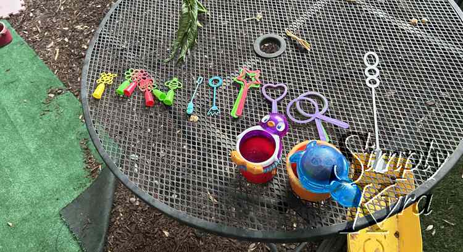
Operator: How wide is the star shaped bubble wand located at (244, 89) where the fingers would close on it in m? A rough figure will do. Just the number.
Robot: 0.07
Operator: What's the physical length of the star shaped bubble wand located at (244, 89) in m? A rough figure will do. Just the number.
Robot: 0.13
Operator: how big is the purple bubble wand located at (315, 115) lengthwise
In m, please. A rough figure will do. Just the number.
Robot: 0.15
